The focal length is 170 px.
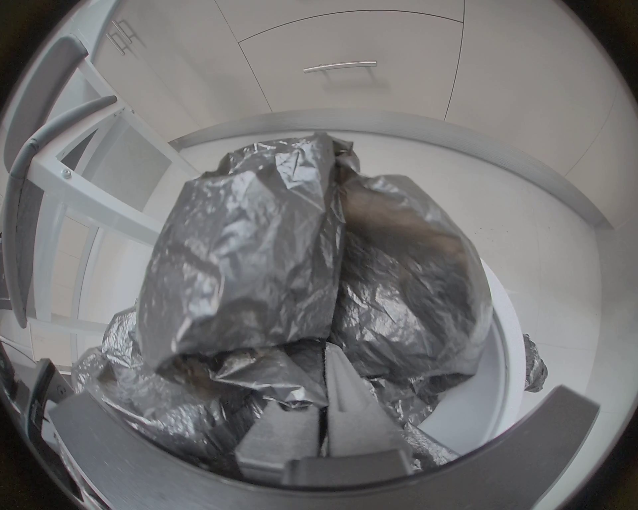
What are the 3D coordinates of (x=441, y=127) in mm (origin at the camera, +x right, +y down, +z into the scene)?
(305, -318, 310)

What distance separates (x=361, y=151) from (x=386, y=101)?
0.152 metres

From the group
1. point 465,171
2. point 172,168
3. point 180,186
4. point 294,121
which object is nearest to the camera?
point 465,171

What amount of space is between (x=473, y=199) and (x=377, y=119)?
316 millimetres

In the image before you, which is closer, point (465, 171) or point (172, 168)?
point (465, 171)

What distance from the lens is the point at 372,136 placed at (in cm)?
43.3

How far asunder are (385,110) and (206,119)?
2.041 feet

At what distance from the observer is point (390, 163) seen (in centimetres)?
39.0

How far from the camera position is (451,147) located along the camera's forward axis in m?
0.359

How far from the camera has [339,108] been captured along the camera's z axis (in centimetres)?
36.0

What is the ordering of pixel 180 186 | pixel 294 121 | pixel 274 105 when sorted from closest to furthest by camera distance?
1. pixel 274 105
2. pixel 294 121
3. pixel 180 186

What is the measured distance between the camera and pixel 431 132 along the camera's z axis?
34.9cm

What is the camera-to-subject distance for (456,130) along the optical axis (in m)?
0.292

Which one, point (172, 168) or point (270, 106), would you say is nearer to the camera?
point (270, 106)

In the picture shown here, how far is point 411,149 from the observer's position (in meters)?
0.390

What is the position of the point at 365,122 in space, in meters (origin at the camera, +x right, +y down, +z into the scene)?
(0.130, -0.373, 0.401)

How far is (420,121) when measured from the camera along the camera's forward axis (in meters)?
0.321

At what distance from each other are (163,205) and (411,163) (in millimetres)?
977

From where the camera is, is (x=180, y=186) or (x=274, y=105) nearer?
(x=274, y=105)

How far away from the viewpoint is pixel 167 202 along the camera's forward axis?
599 millimetres

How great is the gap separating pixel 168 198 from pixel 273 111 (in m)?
0.614

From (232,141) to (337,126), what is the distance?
0.457 meters

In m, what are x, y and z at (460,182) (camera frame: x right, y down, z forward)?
(0.348, -0.180, 0.332)
